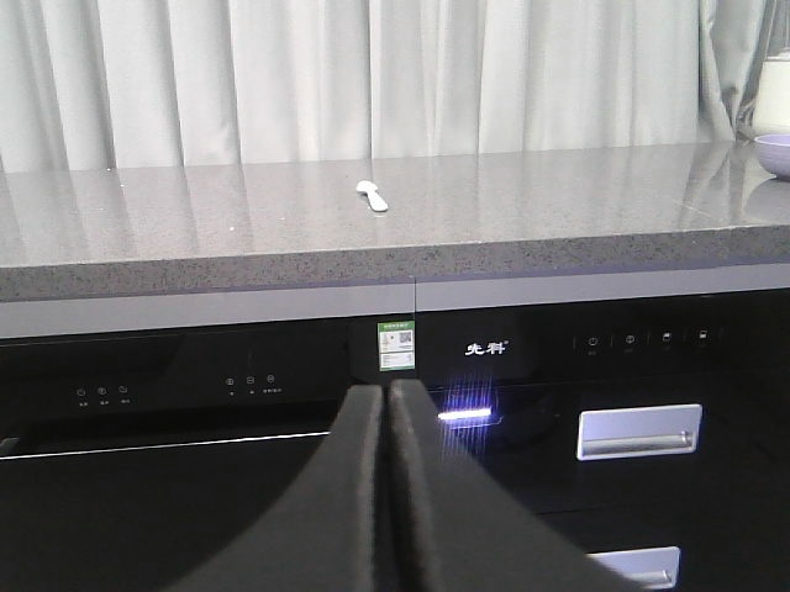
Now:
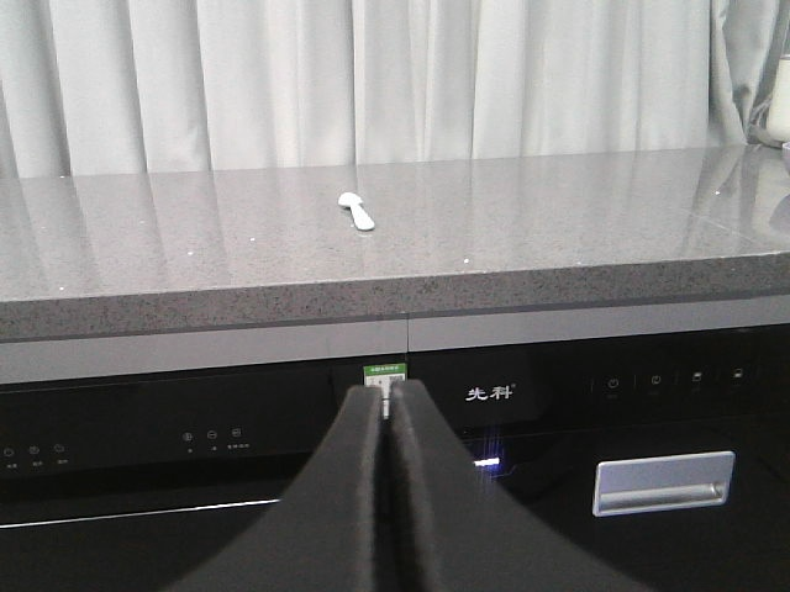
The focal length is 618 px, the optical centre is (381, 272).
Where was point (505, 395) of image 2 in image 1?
[499, 350]
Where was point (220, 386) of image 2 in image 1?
[257, 339]
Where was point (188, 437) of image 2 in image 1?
[230, 382]
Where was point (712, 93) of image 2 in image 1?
[702, 93]
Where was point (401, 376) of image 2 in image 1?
[409, 334]
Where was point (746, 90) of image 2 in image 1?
[733, 90]
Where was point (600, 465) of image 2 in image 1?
[582, 414]
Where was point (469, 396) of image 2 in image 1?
[468, 351]
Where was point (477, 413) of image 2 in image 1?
[474, 367]
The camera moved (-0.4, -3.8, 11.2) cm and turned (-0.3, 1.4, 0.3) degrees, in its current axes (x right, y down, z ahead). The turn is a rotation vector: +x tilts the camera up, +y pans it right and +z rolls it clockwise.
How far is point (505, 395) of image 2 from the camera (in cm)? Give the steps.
Match in image 1: (499, 350)
Lens distortion: small
Without the rotation = (499, 350) rotated by (0.3, -1.4, -0.3) degrees = (484, 346)
Parallax in y = 346 - 395 = -49 px
Pixels from centre = 346 - 272 = 74 px
Depth = (focal length · move down - pixels from centre · move ahead) / parallax = (618 · (-3.8) - 74 · 11.2) / (-49) = (-2348.4 - 828.8) / (-49) = -3177.2 / (-49) = 64.8 cm
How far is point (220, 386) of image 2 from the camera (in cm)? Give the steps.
Match in image 1: (257, 339)
Lens distortion: small
Without the rotation = (257, 339) rotated by (0.3, -1.4, -0.3) degrees = (242, 337)
Parallax in y = 337 - 386 = -49 px
Pixels from centre = 337 - 272 = 65 px
Depth = (focal length · move down - pixels from centre · move ahead) / parallax = (618 · (-3.8) - 65 · 11.2) / (-49) = (-2348.4 - 728) / (-49) = -3076.4 / (-49) = 62.8 cm
